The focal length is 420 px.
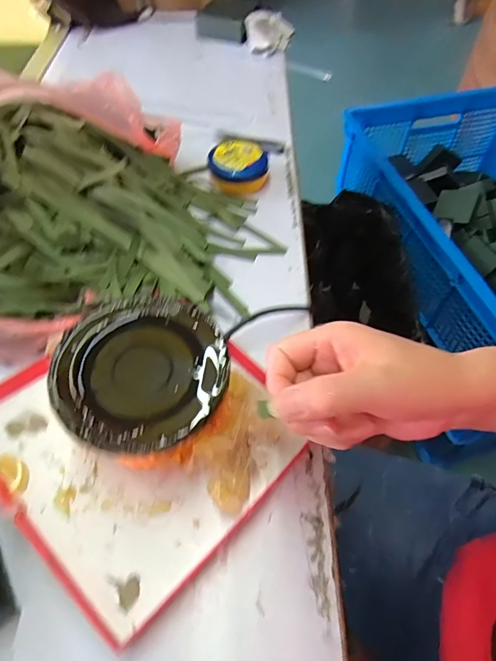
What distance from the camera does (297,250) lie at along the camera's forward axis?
456 mm

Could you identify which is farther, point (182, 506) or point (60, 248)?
point (60, 248)

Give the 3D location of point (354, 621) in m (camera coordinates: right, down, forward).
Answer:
(0.096, 0.263, 0.380)

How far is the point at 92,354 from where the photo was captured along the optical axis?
11.33 inches

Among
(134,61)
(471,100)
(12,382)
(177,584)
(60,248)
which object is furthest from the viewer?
(471,100)

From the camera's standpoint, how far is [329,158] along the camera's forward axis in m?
1.800

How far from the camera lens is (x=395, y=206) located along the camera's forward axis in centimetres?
89.9

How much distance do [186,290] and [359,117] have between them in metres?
0.933

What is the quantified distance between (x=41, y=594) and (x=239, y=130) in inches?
21.98

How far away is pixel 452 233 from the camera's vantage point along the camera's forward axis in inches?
40.31

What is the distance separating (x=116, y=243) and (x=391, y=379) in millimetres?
322

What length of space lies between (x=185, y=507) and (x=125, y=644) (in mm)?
84

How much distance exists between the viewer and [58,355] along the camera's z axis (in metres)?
0.281

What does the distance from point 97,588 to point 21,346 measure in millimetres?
206

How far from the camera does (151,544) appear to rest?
288mm

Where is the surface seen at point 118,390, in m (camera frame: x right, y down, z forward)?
(-0.085, 0.039, 0.277)

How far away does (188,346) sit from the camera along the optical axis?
0.297 meters

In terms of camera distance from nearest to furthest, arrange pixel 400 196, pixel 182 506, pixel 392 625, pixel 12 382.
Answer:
pixel 182 506
pixel 12 382
pixel 392 625
pixel 400 196

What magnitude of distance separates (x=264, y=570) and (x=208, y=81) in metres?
0.754

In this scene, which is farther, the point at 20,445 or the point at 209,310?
the point at 209,310

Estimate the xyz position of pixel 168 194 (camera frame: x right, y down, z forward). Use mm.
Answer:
(-89, -151, 466)

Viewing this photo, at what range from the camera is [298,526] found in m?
0.300

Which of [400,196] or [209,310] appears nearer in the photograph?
[209,310]
